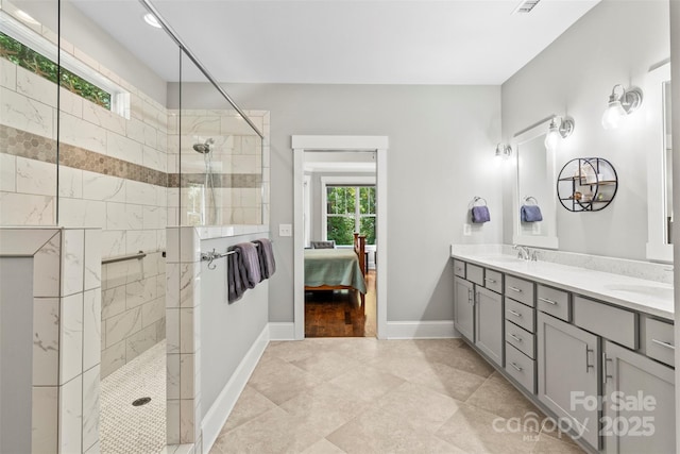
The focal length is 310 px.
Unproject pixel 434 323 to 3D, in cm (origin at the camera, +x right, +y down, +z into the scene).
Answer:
(95, 97, 307)

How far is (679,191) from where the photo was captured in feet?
2.89

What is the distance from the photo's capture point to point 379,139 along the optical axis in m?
3.05

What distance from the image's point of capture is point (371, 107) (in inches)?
121

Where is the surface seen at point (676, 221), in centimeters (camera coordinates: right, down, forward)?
(96, -2, 87)

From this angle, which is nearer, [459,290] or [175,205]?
[175,205]

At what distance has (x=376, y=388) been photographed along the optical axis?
212 cm

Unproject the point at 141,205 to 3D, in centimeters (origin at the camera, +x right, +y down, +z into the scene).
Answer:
(-139, -15, 214)

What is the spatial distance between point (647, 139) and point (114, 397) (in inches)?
131

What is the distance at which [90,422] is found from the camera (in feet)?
2.75

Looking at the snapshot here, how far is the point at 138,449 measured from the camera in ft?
4.72

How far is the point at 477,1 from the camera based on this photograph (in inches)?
77.1

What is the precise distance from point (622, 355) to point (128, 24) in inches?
128

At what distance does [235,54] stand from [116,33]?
82 cm

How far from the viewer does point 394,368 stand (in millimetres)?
2420

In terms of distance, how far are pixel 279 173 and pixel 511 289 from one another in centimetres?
222

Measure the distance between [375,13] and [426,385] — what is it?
2.59 m

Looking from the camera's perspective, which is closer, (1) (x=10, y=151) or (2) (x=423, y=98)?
(1) (x=10, y=151)

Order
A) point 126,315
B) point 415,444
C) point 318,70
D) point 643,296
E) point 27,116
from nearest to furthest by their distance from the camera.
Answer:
point 27,116 → point 643,296 → point 415,444 → point 126,315 → point 318,70

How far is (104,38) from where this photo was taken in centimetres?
204

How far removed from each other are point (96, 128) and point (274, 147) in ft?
4.80

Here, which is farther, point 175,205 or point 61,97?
point 175,205

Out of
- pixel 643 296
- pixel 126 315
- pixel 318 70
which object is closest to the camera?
pixel 643 296
